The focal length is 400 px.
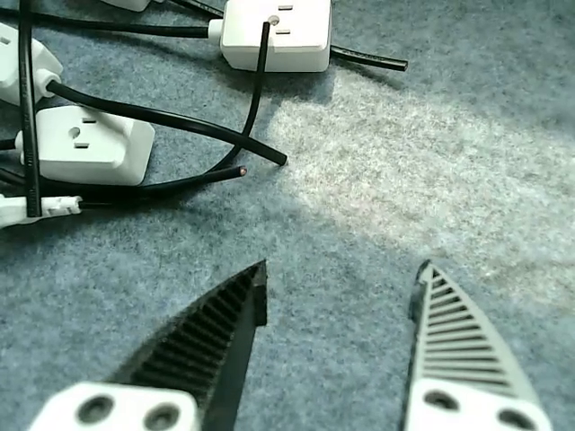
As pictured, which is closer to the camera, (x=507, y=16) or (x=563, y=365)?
(x=563, y=365)

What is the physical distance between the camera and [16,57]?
0.175 m

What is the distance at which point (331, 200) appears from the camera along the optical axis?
17.4 cm

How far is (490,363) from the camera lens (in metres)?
0.085

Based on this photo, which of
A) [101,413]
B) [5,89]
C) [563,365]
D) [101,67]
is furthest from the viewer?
[101,67]

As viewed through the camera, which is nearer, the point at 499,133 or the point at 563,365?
the point at 563,365

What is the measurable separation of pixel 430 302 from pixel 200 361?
0.196ft

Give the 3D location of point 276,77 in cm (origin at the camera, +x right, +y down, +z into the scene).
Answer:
(-0.6, -6.7, 19.9)

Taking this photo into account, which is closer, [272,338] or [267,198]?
[272,338]

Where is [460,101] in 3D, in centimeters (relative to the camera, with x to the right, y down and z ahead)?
(8.0, -5.3, 18.9)

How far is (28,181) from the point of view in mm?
159

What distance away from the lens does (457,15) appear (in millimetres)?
206

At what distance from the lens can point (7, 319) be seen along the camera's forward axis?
16.4 cm

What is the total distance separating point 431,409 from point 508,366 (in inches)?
0.91

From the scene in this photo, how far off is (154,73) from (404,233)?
5.61 inches

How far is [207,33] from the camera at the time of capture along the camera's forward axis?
19.3cm

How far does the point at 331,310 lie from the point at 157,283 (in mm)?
71

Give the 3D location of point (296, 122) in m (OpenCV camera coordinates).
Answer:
(0.004, -0.043, 0.190)

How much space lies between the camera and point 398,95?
192mm

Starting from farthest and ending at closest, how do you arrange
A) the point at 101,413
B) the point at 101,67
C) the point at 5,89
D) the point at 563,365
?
the point at 101,67 → the point at 5,89 → the point at 563,365 → the point at 101,413

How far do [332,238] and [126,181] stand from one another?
0.089m

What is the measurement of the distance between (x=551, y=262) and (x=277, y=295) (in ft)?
0.359

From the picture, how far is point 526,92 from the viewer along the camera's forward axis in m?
0.189
